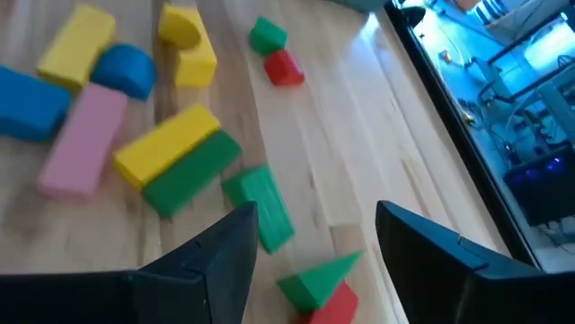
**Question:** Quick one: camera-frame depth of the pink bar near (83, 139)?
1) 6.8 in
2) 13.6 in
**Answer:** 1

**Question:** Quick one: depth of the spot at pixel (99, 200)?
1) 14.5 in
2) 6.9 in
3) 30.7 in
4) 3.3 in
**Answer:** 2

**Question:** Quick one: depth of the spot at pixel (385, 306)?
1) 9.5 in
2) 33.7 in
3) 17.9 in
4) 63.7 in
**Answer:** 1

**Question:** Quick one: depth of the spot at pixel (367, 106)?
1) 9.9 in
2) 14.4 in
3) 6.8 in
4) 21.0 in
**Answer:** 2

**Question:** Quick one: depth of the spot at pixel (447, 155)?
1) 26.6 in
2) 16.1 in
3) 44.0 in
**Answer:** 2

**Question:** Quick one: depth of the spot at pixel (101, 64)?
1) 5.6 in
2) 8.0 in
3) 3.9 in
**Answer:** 2

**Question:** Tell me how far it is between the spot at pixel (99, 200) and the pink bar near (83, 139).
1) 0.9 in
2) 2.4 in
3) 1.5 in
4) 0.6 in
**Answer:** 3

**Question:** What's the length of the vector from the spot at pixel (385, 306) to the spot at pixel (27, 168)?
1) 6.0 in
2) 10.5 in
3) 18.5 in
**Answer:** 2

